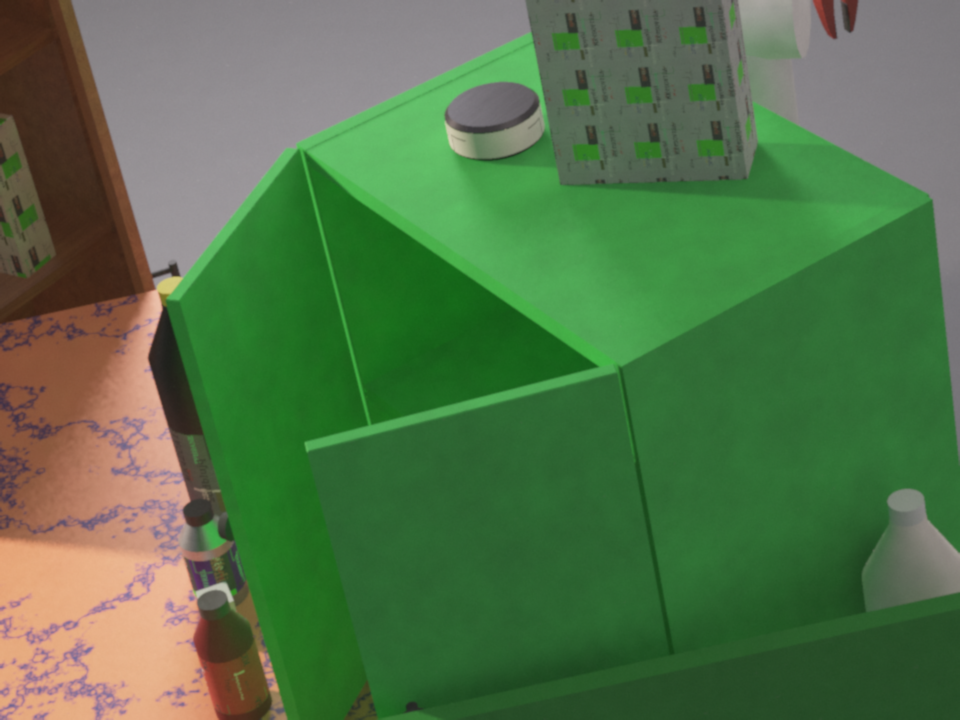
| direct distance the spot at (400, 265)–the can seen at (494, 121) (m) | 0.25 |
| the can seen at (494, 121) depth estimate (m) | 2.38 |
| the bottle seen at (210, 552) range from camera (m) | 2.78 |
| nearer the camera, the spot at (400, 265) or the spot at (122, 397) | spot at (400, 265) |
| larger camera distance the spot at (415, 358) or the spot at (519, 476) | spot at (415, 358) |
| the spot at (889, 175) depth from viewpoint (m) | 2.26 |
